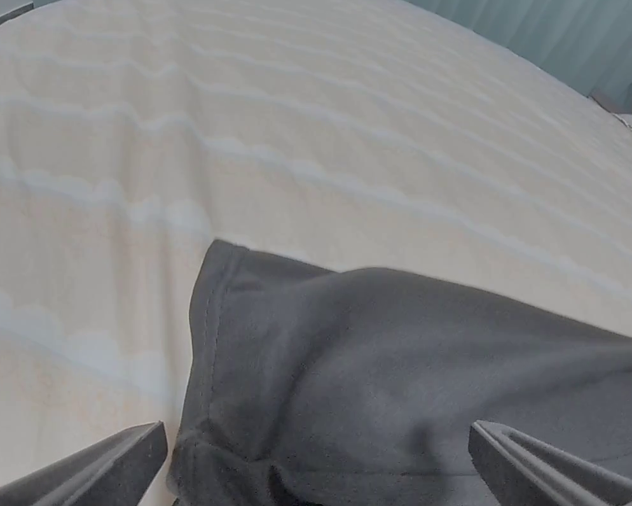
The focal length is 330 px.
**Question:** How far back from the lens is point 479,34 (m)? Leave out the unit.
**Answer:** 1.225

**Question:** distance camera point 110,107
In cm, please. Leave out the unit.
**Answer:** 20.0

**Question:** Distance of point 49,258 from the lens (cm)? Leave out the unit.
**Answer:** 12.5

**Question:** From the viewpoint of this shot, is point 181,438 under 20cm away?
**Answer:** yes

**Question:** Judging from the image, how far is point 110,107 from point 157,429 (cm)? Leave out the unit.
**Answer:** 21.7

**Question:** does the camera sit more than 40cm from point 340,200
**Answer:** no

